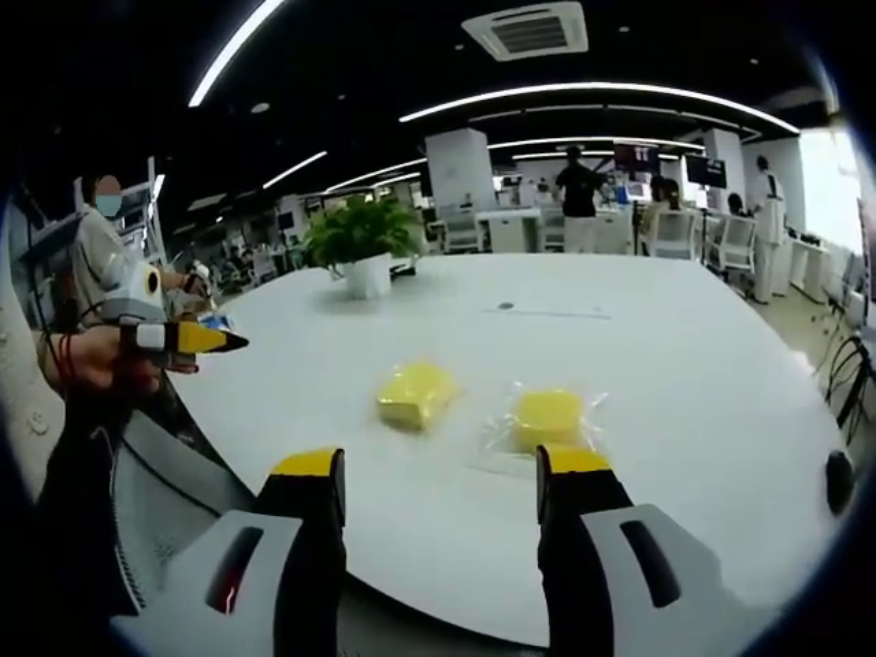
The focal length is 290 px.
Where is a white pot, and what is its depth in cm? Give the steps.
Pixel: (366, 277)
Edges: (346, 283), (389, 273)
Span in pixels = sqrt((389 - 346)^2 + (283 - 273)^2) = 44 px
Actual span: about 14.1 cm
Depth = focal length * actual span / span in pixels = 290 * 14.1 / 44 = 92.9 cm
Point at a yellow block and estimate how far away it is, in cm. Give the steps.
Pixel: (420, 389)
Edges: (391, 425), (438, 368)
Span in pixels = sqrt((438 - 391)^2 + (425 - 368)^2) = 74 px
Actual span: about 10.1 cm
Depth = focal length * actual span / span in pixels = 290 * 10.1 / 74 = 39.6 cm
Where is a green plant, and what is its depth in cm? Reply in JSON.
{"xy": [360, 232], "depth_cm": 76.1}
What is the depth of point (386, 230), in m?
0.826
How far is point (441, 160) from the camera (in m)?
5.132
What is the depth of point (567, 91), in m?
3.230
